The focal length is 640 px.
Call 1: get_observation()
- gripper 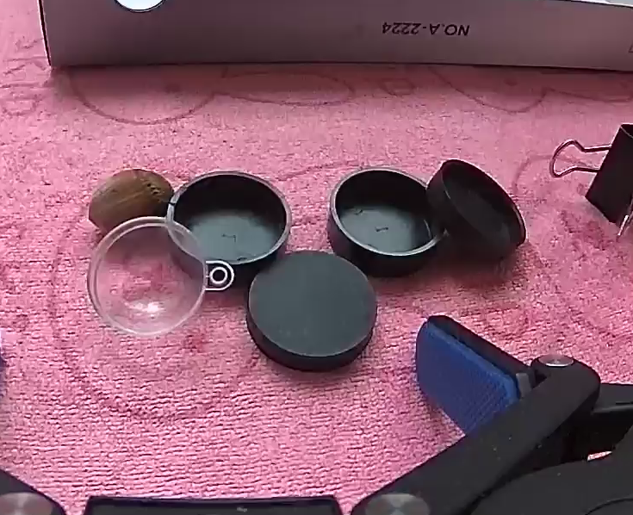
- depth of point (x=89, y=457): 13.8 cm
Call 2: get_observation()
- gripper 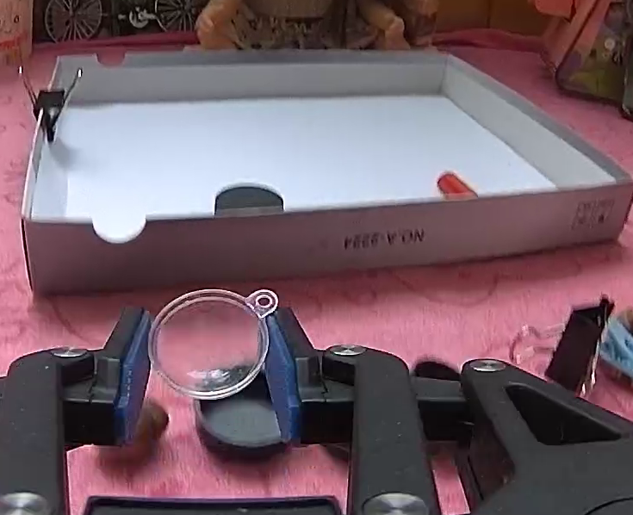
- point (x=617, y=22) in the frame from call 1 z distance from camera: 25.5 cm
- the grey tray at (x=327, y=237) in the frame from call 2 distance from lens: 26.8 cm
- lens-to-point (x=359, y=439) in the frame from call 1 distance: 15.2 cm
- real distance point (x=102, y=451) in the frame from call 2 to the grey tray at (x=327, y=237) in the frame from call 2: 12.7 cm
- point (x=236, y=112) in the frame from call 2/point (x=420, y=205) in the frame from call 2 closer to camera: Point (x=420, y=205) in the frame from call 2
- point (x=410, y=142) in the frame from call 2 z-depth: 41.7 cm
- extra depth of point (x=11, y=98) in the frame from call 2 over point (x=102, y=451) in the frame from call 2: 24.2 cm
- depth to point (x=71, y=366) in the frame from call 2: 9.9 cm
